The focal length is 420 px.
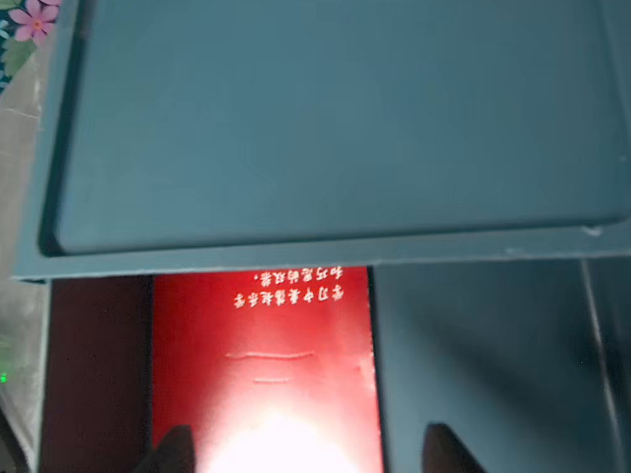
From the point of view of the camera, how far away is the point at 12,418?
38.9 cm

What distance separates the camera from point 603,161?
98 mm

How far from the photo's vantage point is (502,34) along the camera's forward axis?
109mm

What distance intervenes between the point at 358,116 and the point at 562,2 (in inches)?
2.19

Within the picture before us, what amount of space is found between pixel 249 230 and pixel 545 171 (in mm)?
73

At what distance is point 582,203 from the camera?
9.7cm

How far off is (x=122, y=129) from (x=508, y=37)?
0.382ft

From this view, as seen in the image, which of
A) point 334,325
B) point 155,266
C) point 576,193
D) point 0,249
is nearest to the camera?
point 576,193

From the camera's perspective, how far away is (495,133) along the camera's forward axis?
4.13 inches

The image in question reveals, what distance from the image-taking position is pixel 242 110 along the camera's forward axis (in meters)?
0.12

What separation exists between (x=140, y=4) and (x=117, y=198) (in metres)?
0.07

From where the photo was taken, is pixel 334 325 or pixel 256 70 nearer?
pixel 256 70

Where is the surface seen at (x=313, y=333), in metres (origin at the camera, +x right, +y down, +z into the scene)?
(-0.001, 0.039, 0.187)

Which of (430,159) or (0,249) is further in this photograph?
(0,249)

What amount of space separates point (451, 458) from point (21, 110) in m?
0.59

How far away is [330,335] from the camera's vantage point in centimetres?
18.6

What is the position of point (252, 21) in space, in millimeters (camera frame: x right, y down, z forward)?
(-20, -64, 129)

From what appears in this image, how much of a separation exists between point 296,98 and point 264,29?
0.03m

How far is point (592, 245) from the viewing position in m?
0.09

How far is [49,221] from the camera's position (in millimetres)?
132

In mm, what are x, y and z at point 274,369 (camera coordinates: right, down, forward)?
(-19, 54, 190)

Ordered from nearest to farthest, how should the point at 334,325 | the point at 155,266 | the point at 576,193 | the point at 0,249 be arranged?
the point at 576,193 → the point at 155,266 → the point at 334,325 → the point at 0,249
